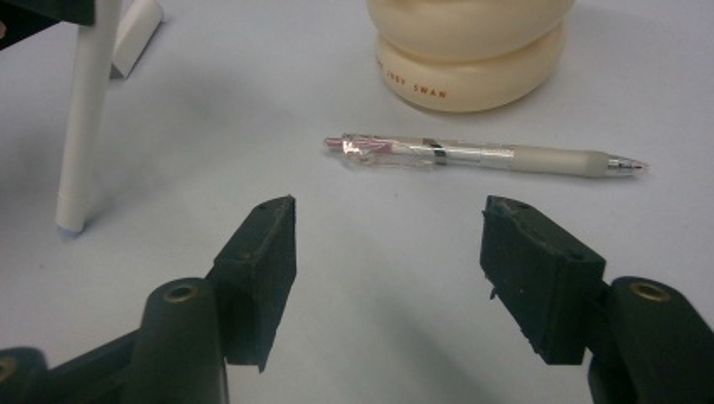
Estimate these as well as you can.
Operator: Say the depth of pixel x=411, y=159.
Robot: It's roughly 181 millimetres from the lens.
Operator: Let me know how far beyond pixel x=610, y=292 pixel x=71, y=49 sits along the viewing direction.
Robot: Estimated 274 millimetres.
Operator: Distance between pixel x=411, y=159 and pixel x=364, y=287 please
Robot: Roughly 68 millimetres in a straight line.
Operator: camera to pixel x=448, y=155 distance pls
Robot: Roughly 174 millimetres.
